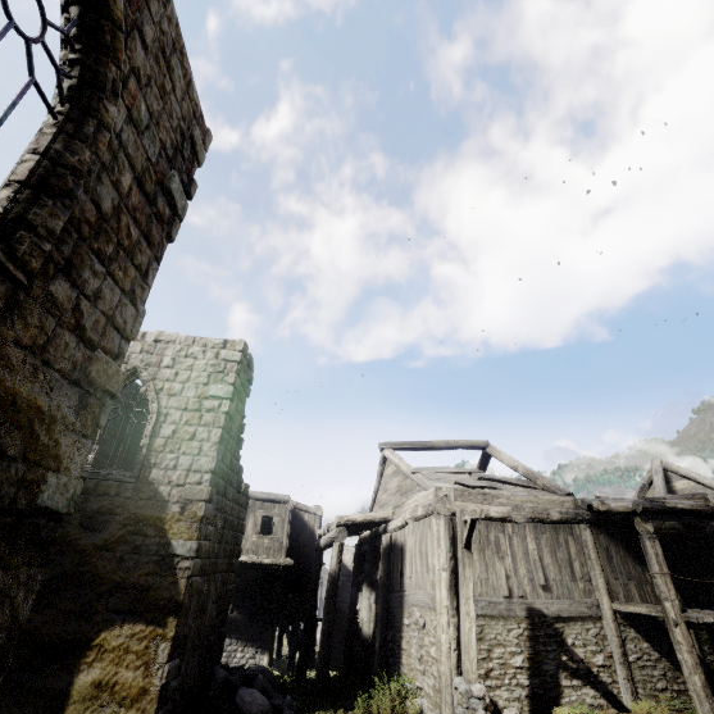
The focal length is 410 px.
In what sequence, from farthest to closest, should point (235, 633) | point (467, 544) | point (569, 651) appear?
point (235, 633)
point (569, 651)
point (467, 544)

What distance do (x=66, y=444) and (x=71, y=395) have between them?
50 cm

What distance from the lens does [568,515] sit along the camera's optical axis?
44.8 ft

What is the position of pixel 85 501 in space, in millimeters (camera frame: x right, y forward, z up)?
(-7152, 10751, -3778)

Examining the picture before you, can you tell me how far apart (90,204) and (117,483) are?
30.6ft

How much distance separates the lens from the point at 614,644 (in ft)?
39.7

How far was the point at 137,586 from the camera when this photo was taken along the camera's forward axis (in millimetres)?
10052

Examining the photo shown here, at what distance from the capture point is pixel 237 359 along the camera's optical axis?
499 inches

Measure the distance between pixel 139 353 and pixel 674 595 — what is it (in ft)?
52.8

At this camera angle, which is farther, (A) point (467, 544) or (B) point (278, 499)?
(B) point (278, 499)

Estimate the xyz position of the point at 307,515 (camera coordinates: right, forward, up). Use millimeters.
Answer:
(-2996, 24577, -9295)

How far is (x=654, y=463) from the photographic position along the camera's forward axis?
68.2 feet

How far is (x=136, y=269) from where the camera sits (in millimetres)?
5067

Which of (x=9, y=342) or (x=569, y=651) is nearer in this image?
(x=9, y=342)

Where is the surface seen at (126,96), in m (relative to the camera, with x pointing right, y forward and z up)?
(-2.58, 4.35, 2.91)

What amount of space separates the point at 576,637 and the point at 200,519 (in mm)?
10790

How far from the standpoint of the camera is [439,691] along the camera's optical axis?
34.8 ft

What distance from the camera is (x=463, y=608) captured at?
1012 centimetres

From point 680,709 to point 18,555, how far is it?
50.8 feet

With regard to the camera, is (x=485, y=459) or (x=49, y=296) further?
(x=485, y=459)

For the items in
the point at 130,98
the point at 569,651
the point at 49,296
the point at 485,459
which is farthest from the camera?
the point at 485,459

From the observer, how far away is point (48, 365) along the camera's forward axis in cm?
372

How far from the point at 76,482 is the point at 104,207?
296 cm
